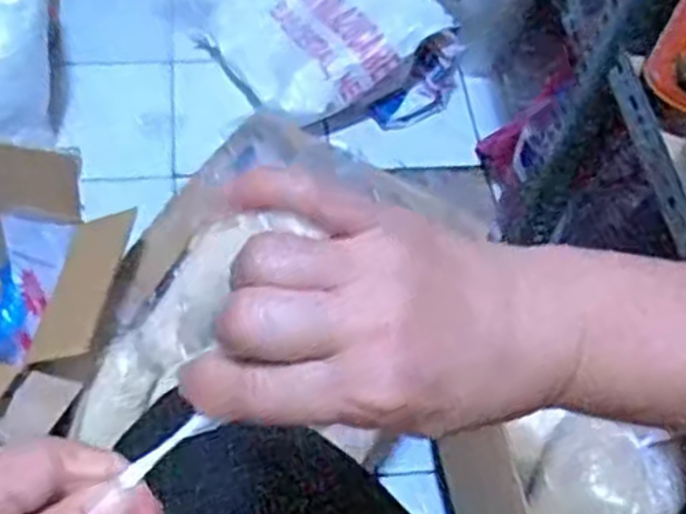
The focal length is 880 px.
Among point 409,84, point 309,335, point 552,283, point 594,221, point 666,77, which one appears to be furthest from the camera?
point 409,84

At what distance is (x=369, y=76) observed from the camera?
1.084m

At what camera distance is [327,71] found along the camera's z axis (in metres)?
1.085

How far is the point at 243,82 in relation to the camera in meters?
1.145

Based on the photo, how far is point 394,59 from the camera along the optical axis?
3.521 ft

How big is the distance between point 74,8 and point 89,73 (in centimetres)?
13.2

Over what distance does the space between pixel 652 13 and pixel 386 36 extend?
1.460 feet

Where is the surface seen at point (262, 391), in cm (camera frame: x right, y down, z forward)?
(-2.5, 4.1, 26.9)

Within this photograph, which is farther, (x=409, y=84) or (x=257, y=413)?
(x=409, y=84)

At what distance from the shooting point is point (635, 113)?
0.686 m

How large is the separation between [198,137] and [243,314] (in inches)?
34.46

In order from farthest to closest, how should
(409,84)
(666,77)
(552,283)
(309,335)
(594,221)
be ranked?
(409,84) → (594,221) → (666,77) → (552,283) → (309,335)

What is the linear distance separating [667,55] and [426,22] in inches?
18.08

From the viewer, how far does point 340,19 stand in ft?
3.629

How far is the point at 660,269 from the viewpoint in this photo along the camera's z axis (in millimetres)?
301

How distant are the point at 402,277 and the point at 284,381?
0.048 metres

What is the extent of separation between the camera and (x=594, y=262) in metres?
0.303

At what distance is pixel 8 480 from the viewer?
0.868 ft

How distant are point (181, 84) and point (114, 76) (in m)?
0.091

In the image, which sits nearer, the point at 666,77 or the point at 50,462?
the point at 50,462

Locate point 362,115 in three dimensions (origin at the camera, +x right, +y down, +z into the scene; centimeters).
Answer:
(2.6, -18.4, 114.4)

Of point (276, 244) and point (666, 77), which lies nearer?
point (276, 244)

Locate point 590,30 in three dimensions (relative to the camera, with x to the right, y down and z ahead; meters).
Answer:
(0.213, -0.195, 0.765)
